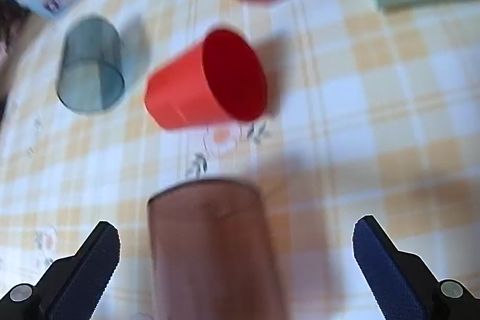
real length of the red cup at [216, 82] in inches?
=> approx. 3.2 in
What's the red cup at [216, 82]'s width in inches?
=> approx. 2.0 in
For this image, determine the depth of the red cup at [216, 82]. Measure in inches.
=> approx. 7.6 in
